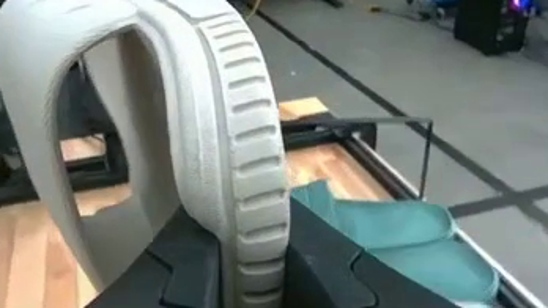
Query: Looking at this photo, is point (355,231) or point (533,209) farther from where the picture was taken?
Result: point (533,209)
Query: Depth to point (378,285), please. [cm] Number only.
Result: 6.8
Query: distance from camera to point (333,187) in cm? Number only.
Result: 80.3
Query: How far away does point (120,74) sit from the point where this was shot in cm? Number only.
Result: 13.0
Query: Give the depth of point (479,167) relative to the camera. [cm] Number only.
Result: 246.8
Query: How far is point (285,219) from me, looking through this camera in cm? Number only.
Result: 8.6
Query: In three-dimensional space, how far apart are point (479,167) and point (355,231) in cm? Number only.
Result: 205.4
